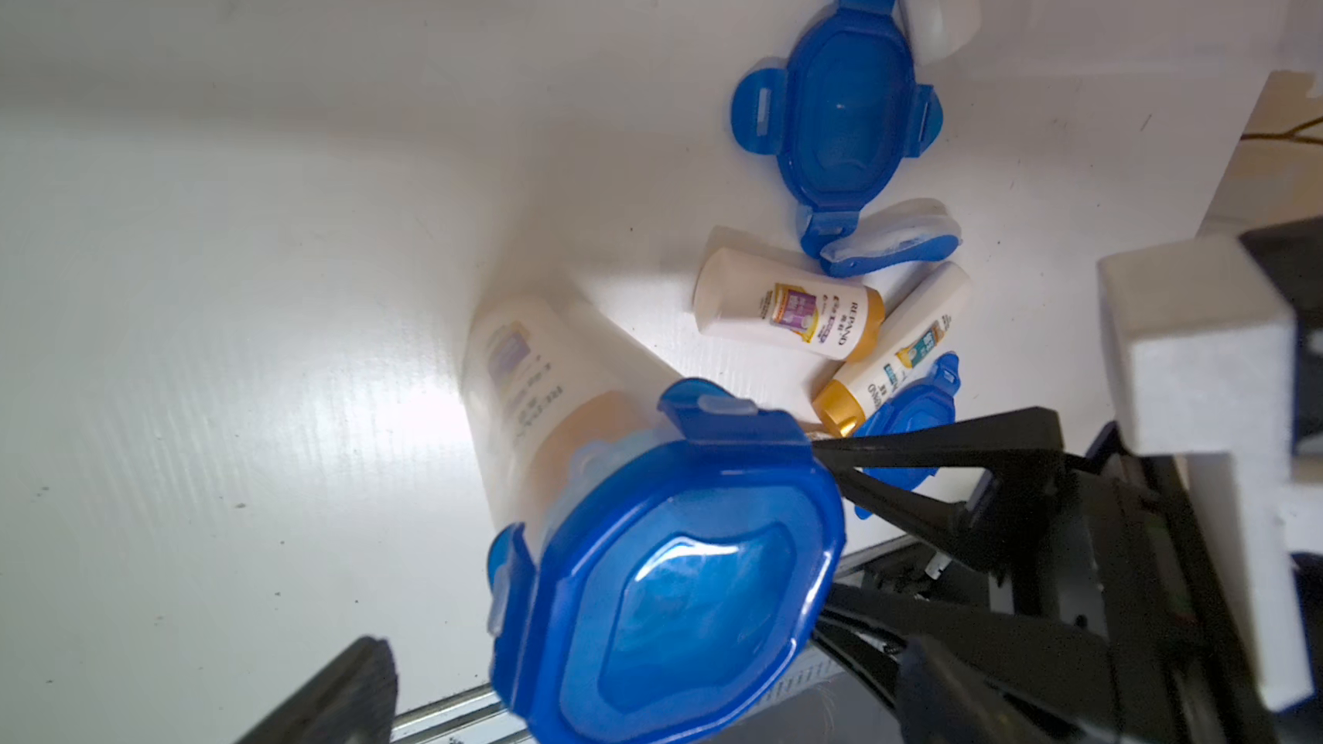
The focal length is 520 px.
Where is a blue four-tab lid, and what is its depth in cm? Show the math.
Position in the image: (661, 612)
Endpoints: (518, 714), (812, 458)
Span in the image = √((812 - 518)² + (714 - 458)²) = 390 px
Real span ≈ 7.9 cm
Depth = focal length · real span / span in the image = 520 · 7.9 / 390 = 10.5 cm
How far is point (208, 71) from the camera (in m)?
0.15
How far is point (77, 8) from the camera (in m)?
0.14
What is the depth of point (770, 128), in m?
0.24
